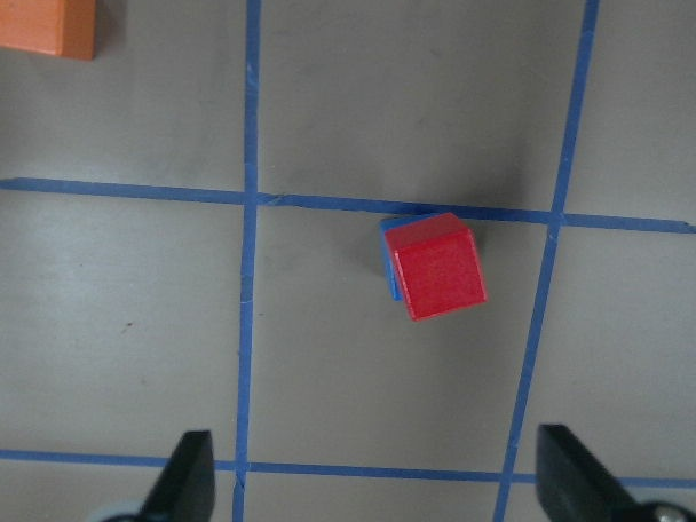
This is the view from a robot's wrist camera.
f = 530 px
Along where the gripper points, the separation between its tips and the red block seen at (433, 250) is 16.4 cm.
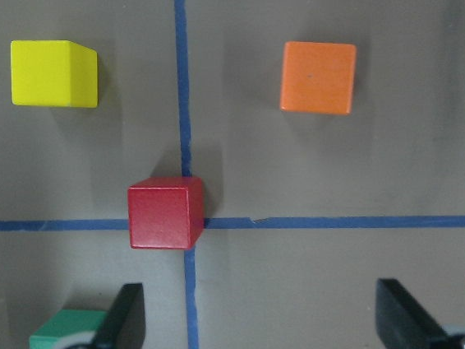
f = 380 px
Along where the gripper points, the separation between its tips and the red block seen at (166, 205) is 13.1 cm.
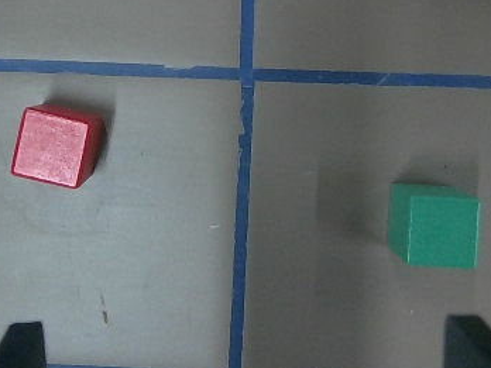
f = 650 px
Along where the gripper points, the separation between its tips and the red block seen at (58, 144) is 28.9 cm.
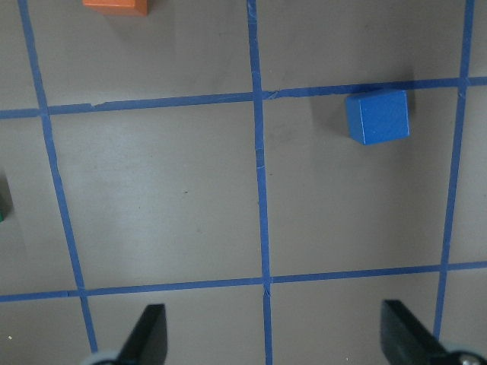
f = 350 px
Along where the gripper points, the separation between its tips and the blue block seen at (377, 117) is 21.6 cm.
